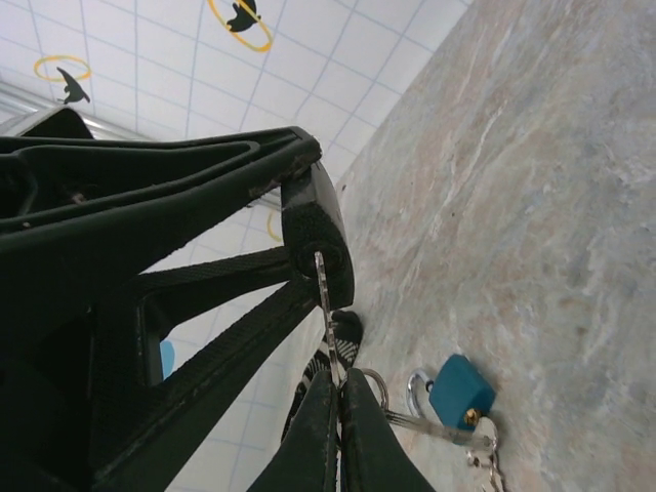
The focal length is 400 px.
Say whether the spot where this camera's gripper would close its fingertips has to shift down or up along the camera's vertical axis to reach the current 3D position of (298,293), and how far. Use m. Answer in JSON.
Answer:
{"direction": "up", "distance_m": 0.022}

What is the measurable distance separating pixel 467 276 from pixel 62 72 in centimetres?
73.0

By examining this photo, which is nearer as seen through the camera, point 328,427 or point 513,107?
point 328,427

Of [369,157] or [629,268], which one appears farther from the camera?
[369,157]

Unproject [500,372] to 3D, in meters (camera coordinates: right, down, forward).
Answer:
(0.093, 0.069, 0.219)

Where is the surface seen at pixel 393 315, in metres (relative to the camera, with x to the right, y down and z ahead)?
(0.055, 0.061, 0.359)

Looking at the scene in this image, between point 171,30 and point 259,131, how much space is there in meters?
0.581

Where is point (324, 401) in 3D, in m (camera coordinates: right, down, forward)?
(-0.001, 0.030, 0.077)

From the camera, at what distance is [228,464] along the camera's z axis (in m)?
0.618

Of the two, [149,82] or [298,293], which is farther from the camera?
[149,82]

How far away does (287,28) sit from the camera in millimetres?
536

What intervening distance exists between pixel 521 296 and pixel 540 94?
14.1cm

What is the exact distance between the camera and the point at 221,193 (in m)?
0.078

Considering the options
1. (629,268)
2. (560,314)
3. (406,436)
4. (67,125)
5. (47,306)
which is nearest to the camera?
(47,306)

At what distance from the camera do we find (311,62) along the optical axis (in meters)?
0.574

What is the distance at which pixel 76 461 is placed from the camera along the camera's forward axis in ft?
0.266

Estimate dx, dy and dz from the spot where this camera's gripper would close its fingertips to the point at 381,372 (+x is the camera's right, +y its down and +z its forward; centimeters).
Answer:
(4.1, 7.3, 24.8)

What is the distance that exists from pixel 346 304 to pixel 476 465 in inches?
6.37

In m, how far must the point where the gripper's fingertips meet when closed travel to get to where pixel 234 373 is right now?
0.026

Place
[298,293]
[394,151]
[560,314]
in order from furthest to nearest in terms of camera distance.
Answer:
[394,151]
[560,314]
[298,293]

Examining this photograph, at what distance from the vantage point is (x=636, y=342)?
0.519 ft

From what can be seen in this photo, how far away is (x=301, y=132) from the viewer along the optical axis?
0.098 metres

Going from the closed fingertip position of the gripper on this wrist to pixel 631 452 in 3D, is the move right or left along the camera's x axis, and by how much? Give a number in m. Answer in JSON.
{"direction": "right", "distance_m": 0.109}

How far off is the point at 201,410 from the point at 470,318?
0.668 feet

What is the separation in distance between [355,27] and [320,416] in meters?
0.549

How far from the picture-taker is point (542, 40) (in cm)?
28.4

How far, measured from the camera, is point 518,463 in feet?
0.620
